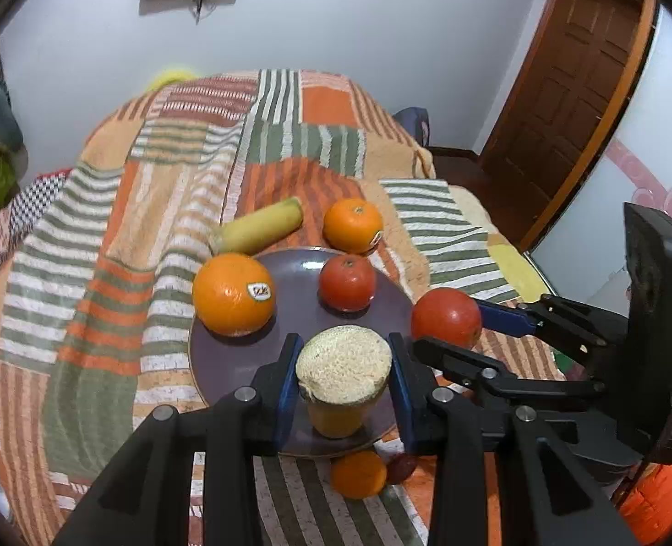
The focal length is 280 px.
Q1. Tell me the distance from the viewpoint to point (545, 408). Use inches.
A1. The depth is 3.6 in.

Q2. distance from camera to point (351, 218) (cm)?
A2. Point (351, 218) sits about 27.9 cm away.

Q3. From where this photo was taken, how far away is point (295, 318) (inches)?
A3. 9.5 in, roughly.

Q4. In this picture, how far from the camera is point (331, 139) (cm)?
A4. It's 42.1 cm away.

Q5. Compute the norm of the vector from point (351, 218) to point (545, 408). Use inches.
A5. The distance is about 9.3 in.

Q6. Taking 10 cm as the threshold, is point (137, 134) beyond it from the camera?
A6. Yes.

